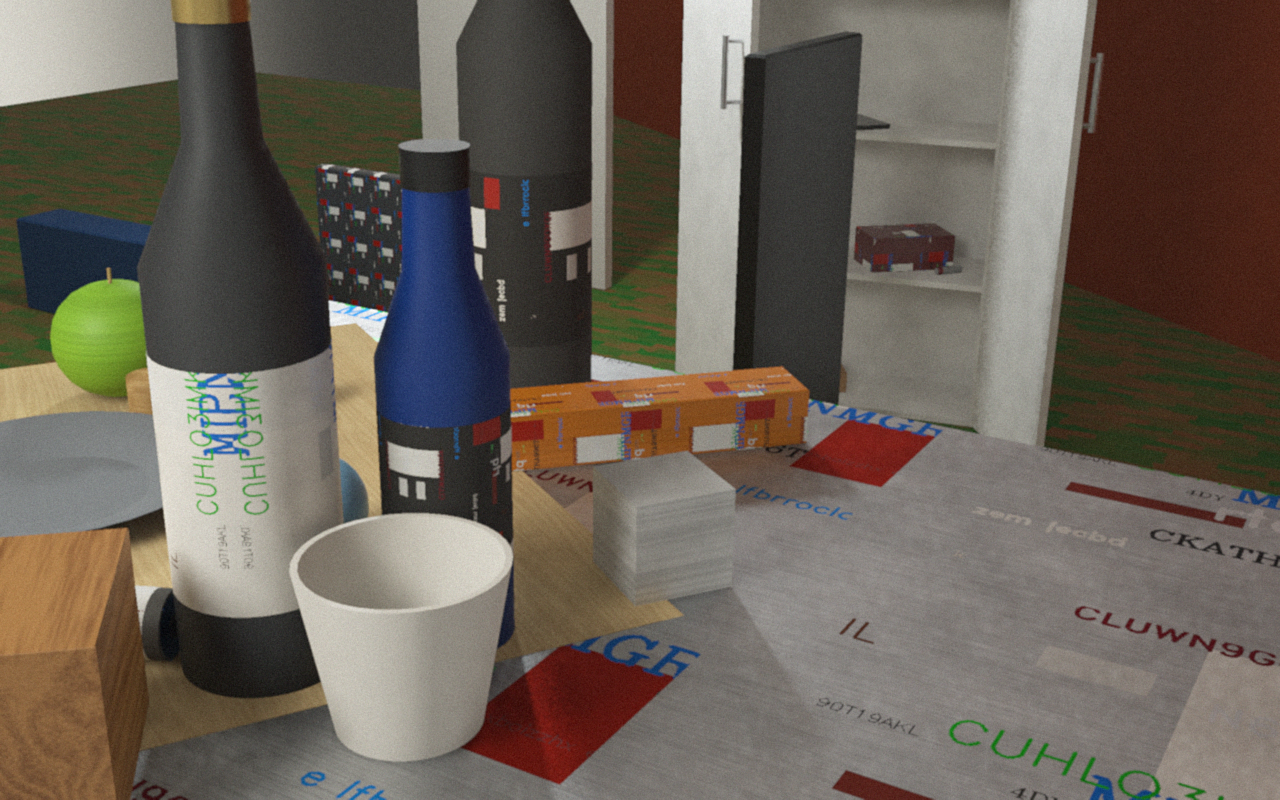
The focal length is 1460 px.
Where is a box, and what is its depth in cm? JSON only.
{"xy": [656, 417], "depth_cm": 88.4}
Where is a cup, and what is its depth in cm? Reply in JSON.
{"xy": [404, 655], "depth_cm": 56.4}
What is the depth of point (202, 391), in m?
0.585
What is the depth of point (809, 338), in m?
2.208
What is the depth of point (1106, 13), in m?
3.308
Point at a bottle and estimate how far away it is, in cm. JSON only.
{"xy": [237, 373], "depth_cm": 58.3}
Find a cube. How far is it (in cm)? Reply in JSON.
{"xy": [663, 527], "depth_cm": 70.9}
